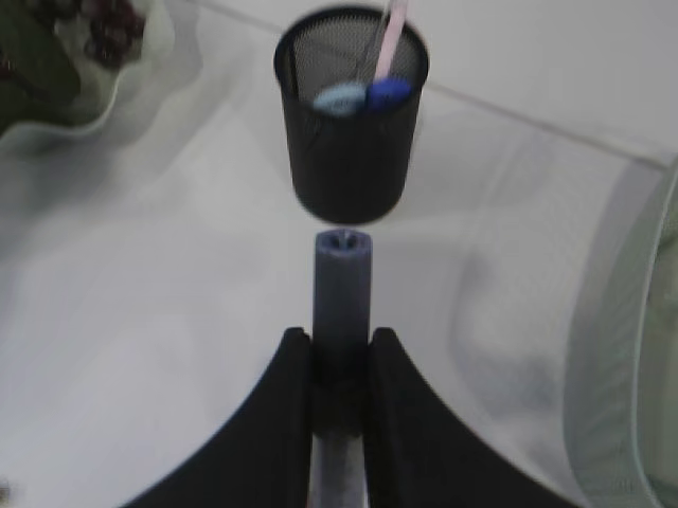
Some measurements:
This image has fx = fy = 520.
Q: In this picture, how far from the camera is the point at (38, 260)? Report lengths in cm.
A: 33.9 cm.
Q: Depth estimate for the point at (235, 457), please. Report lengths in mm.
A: 70 mm.
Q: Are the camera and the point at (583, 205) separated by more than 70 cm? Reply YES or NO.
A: NO.
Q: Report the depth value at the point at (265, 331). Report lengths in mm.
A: 314 mm.
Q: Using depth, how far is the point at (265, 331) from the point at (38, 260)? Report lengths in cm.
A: 15.8 cm.
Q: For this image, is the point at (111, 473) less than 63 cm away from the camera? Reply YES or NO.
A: YES.
